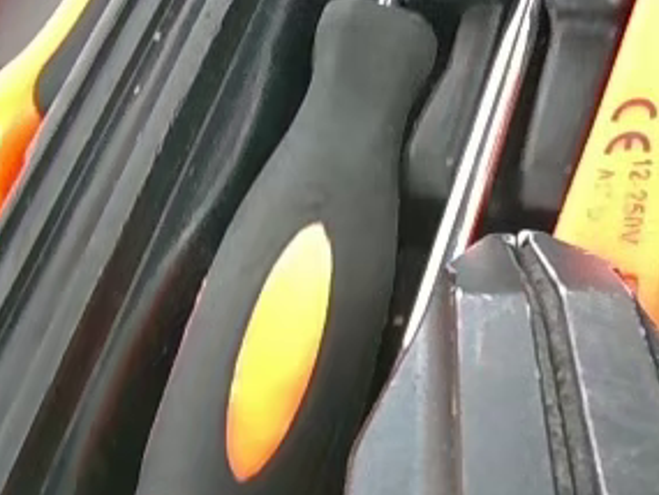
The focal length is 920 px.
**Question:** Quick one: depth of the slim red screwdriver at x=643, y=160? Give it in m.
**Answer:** Estimated at 0.105m.

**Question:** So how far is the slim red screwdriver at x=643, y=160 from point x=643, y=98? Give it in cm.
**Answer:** Approximately 0.9cm.

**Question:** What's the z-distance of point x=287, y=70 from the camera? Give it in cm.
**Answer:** Roughly 13.8cm from the viewpoint.

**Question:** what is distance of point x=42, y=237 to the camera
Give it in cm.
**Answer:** Depth: 12.4cm.

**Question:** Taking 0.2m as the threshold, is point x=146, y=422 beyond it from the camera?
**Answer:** No.

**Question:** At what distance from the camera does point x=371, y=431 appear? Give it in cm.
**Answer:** Point x=371, y=431 sits about 6.7cm away.

